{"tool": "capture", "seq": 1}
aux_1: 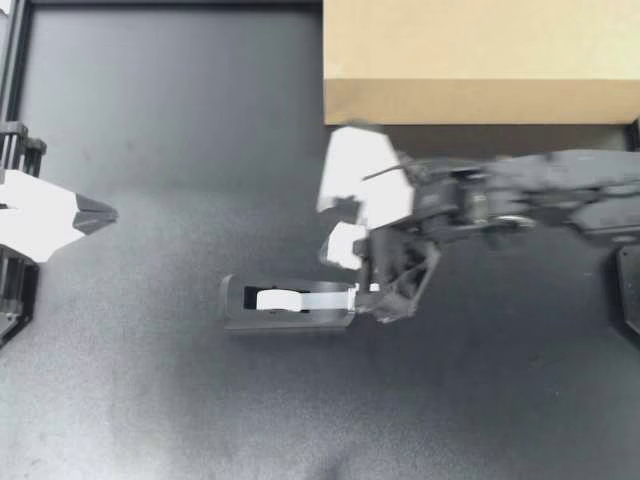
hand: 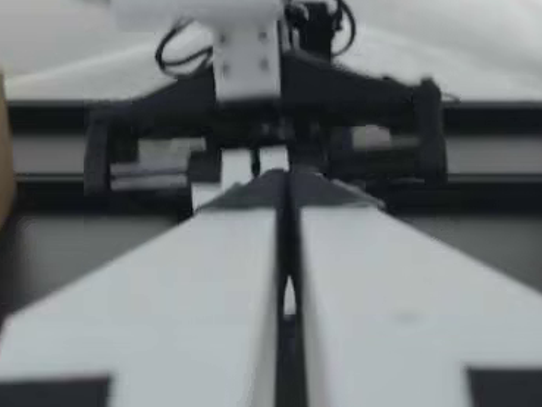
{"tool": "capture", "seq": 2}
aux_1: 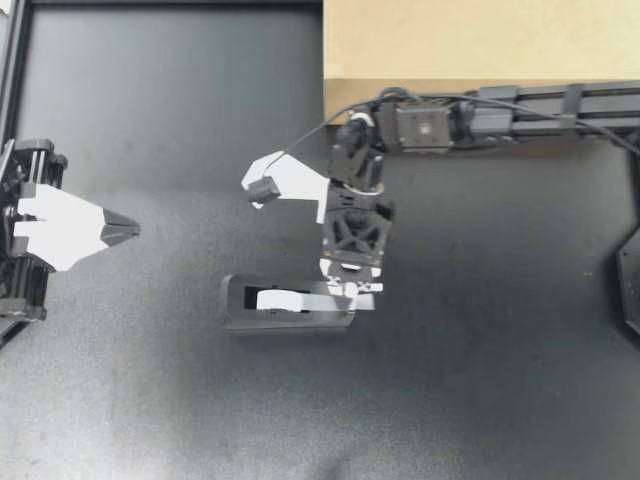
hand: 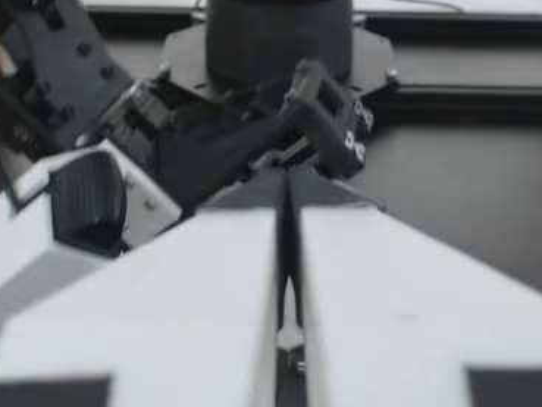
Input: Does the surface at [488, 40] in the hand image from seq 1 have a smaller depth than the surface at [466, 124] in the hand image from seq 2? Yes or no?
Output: no
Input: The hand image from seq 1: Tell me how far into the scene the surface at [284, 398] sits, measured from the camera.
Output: approx. 569 mm
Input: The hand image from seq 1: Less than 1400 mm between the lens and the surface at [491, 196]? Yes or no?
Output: yes
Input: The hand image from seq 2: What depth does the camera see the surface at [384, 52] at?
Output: approx. 799 mm
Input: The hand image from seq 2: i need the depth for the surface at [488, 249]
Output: approx. 603 mm
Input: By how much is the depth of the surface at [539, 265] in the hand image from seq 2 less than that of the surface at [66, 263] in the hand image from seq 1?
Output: 117 mm
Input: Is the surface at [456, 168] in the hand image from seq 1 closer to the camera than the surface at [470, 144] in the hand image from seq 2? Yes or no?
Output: no
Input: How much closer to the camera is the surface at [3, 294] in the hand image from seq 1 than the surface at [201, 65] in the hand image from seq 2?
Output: 105 mm
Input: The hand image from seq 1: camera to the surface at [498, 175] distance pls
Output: approx. 792 mm
